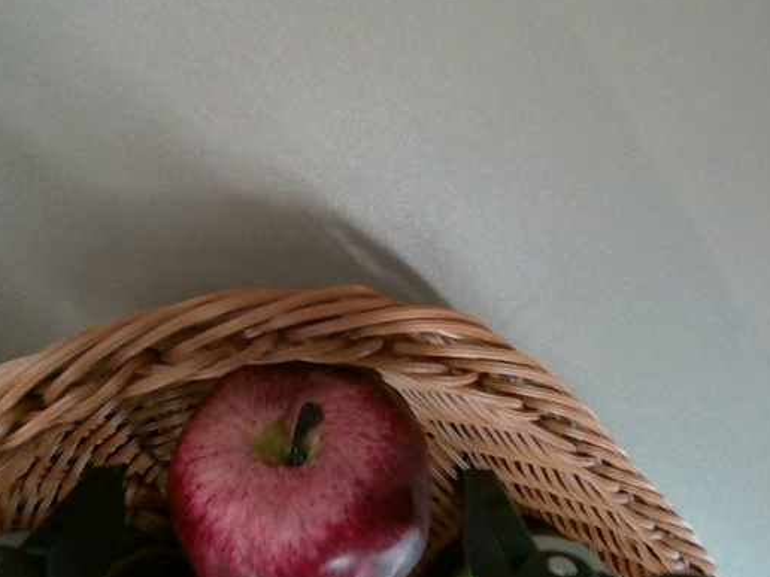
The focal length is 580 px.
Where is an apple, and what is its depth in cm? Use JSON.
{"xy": [300, 474], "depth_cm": 14.2}
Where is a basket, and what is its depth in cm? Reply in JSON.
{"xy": [2, 448], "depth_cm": 12.7}
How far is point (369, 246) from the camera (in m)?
0.20
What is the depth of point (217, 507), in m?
0.14
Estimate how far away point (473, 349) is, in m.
0.15
